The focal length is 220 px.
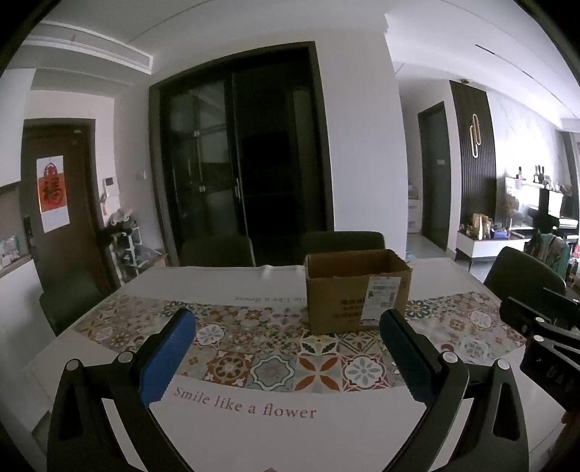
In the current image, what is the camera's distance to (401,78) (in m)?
2.160

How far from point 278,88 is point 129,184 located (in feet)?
5.583

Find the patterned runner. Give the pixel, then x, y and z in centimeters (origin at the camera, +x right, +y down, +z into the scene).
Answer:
(254,349), at (-7.7, 23.5, 47.3)

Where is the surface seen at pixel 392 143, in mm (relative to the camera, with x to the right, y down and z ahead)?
(784, -770, 1409)

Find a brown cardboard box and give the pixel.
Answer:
(357,291)

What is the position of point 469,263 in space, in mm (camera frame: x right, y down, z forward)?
(2176, 191, 1998)

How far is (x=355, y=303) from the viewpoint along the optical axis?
1.516ft

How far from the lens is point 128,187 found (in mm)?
1810

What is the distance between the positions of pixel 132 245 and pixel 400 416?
2319 mm

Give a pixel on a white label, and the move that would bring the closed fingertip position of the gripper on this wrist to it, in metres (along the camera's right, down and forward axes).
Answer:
(381,298), offset (0.207, 0.079, 0.324)

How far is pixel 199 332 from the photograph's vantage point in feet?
1.755

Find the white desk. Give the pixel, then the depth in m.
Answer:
[290, 432], 0.265 m

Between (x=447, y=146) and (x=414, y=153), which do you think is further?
(x=414, y=153)

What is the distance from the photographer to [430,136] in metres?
2.735

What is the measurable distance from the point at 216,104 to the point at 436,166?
3.183m

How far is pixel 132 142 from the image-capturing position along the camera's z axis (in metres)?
1.652

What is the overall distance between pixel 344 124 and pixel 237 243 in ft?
3.821

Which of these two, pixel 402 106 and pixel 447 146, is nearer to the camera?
pixel 447 146

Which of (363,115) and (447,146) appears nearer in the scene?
(363,115)

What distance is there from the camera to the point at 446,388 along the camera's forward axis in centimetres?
4.9

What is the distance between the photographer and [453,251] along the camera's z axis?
239.3cm
